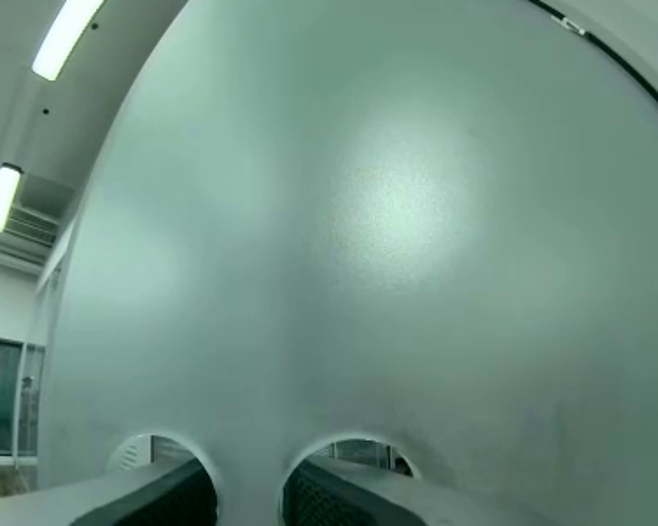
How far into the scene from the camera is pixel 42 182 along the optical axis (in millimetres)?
2064

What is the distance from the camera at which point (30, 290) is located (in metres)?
2.29

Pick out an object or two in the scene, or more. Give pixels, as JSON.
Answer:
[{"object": "pale frosted panel", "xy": [384, 224]}]

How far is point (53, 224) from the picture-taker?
2.30 meters

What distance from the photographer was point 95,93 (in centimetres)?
171.6

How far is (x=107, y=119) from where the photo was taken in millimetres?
1960

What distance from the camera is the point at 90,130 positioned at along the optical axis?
6.402 ft

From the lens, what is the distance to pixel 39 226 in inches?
86.60
